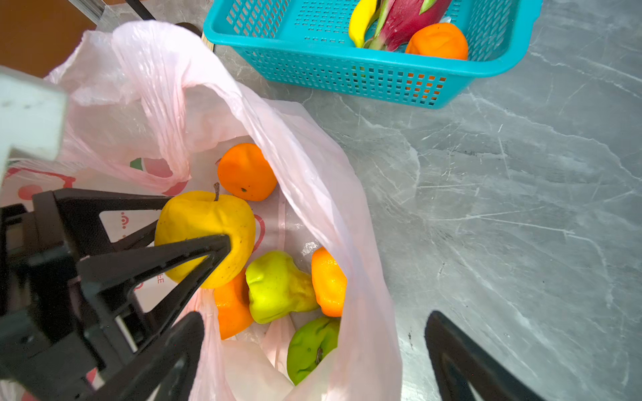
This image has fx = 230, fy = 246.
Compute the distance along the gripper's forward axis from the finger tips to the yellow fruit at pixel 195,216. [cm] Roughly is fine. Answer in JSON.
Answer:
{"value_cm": 8}
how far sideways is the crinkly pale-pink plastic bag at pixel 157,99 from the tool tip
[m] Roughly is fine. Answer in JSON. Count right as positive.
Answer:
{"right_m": -0.11}
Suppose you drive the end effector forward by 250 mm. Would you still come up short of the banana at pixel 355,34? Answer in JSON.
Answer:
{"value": true}
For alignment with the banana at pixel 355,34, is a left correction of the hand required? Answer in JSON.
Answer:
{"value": false}
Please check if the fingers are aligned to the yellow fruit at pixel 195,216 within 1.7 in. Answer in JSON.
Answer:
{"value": false}
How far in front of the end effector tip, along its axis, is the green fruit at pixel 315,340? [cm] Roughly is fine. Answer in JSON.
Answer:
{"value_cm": 7}
